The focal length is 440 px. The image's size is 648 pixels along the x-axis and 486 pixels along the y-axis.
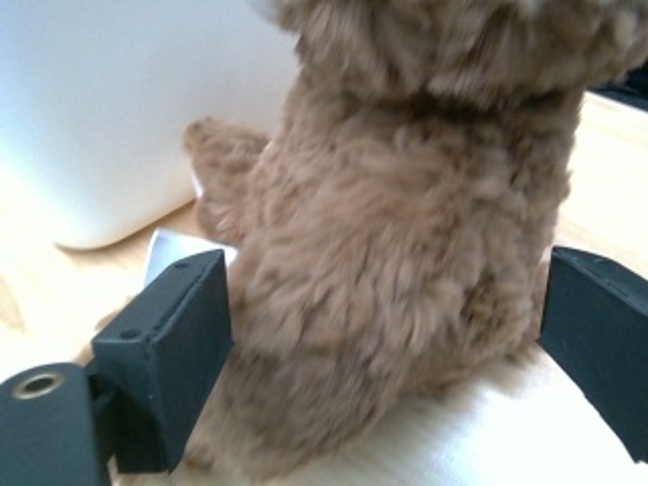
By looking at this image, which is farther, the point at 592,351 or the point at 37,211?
the point at 37,211

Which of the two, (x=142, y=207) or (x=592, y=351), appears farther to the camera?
(x=142, y=207)

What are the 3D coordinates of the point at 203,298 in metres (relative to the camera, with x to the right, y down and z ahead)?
(-0.023, 0.010, 0.084)

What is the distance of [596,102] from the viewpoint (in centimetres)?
40.6

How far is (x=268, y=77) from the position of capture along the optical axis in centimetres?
26.5

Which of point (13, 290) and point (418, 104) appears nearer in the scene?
point (418, 104)

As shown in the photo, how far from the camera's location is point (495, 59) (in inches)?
3.71

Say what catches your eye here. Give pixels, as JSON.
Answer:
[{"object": "white tag", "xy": [169, 248]}]

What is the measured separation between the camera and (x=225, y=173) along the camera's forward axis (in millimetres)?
236

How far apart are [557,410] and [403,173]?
0.508ft

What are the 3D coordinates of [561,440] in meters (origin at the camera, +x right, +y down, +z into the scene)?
(0.107, 0.089, 0.190)

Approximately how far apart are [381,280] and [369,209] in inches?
0.76

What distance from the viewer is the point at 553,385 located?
8.19 inches

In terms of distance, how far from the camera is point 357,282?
0.374ft

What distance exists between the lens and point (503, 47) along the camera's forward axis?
0.092 m

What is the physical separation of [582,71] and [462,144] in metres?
0.032

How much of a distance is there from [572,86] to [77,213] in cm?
22.7

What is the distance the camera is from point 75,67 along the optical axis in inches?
7.37
